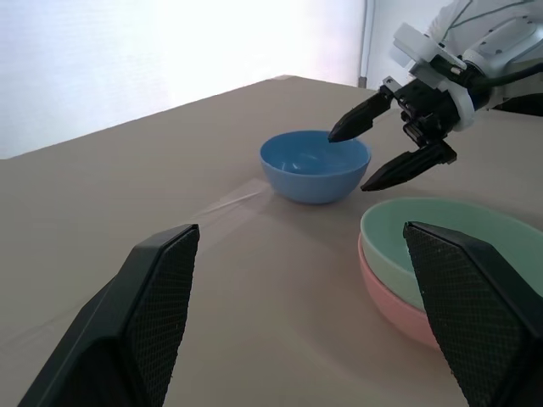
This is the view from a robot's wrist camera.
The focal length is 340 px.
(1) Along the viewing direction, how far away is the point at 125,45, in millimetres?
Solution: Maybe 758 mm.
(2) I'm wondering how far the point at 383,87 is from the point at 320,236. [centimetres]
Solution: Close to 16.8 cm.
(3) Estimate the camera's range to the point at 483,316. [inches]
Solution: 2.6 in from the camera.
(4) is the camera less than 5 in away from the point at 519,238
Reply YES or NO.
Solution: NO
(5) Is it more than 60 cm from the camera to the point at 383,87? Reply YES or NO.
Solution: NO
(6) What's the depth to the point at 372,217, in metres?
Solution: It's 0.293 m away.
